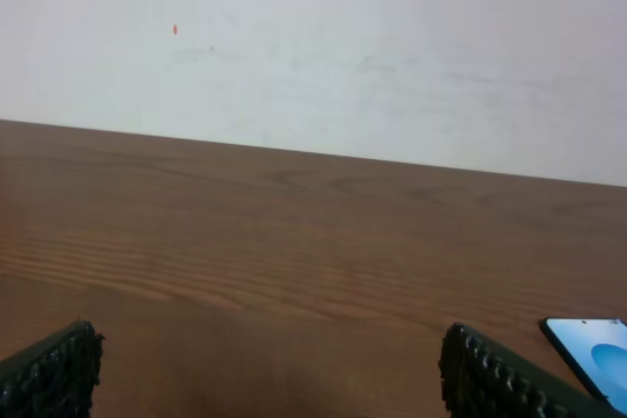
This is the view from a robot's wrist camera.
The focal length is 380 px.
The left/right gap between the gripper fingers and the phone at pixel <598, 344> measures 26.9 centimetres right.
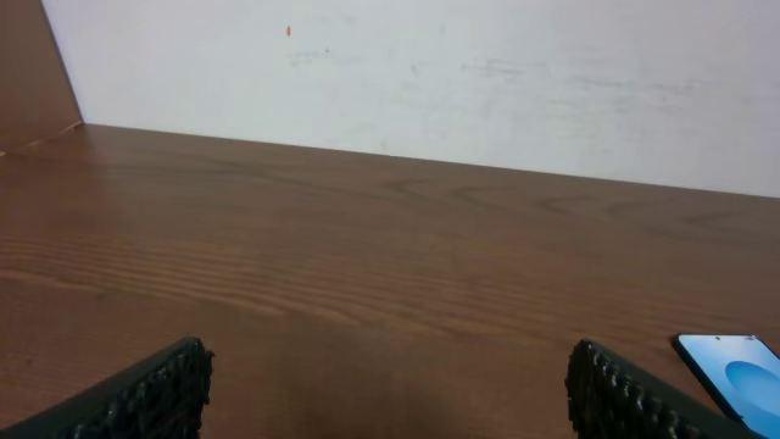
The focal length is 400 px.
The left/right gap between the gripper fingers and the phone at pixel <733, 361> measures 26.9 centimetres right.
